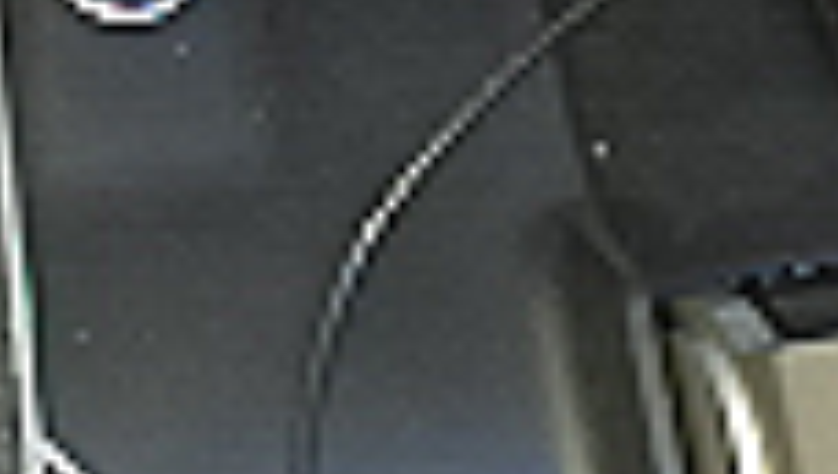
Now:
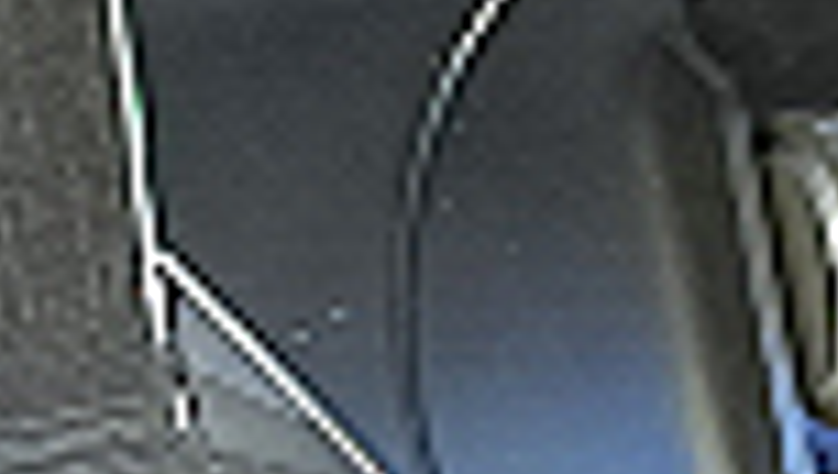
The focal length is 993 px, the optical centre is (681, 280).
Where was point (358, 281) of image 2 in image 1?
[257, 467]
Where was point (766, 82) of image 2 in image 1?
[664, 255]
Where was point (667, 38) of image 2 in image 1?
[569, 216]
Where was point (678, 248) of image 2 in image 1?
[581, 423]
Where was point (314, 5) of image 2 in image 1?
[217, 187]
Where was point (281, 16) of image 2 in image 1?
[182, 199]
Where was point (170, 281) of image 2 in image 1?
[54, 473]
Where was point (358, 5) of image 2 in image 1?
[263, 187]
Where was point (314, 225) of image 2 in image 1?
[210, 411]
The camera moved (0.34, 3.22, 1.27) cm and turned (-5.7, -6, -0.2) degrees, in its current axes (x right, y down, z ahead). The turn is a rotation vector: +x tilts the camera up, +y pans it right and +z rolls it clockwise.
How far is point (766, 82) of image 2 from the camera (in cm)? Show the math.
In image 1: (664, 255)
Lens distortion: small
With the camera's turn undone = (664, 255) rotated by (5.7, 6, 0.2) degrees = (769, 155)
Disparity in y = 155 - 82 = 73 px
Pixels from centre = 155 - 280 = -125 px
Depth = (focal length · move down - pixels from centre · move ahead) / disparity = (993 · 3.22 - (-125) · 1.27) / 73 = (3197.46 - (-158.75)) / 73 = 3356.21 / 73 = 46.0 cm
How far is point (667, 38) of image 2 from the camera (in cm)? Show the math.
In image 1: (569, 216)
Lens distortion: small
With the camera's turn undone = (569, 216) rotated by (5.7, 6, 0.2) degrees = (673, 116)
Disparity in y = 116 - 38 = 78 px
Pixels from centre = 116 - 280 = -164 px
Depth = (focal length · move down - pixels from centre · move ahead) / disparity = (993 · 3.22 - (-164) · 1.27) / 78 = (3197.46 - (-208.28)) / 78 = 3405.74 / 78 = 43.7 cm
